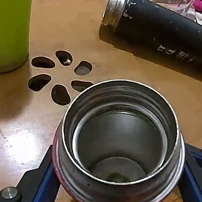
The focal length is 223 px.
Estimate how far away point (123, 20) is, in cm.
27.6
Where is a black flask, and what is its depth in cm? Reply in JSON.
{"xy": [170, 33], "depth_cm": 28.9}
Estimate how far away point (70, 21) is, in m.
0.303
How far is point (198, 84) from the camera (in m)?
0.327
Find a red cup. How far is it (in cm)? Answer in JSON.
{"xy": [119, 145], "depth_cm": 12.9}
